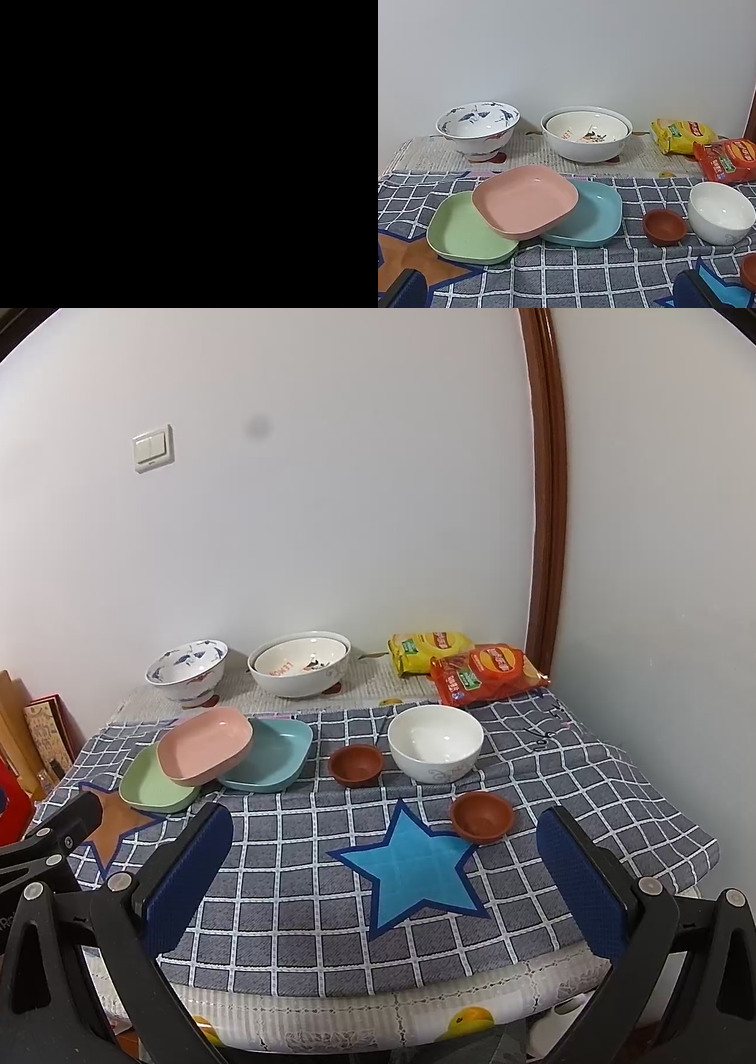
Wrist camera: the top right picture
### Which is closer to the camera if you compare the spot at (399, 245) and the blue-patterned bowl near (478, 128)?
It's the spot at (399, 245).

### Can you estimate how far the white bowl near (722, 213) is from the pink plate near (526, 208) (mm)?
Close to 336 millimeters.

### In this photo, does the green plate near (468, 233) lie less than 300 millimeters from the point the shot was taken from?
No

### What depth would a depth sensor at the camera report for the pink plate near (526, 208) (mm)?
Roughly 441 millimeters from the viewpoint.

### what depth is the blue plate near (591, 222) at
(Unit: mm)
I'd estimate 460 millimeters.

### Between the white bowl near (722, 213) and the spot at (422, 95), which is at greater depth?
the spot at (422, 95)

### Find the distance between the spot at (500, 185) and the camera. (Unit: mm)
It's roughly 468 millimeters from the lens.

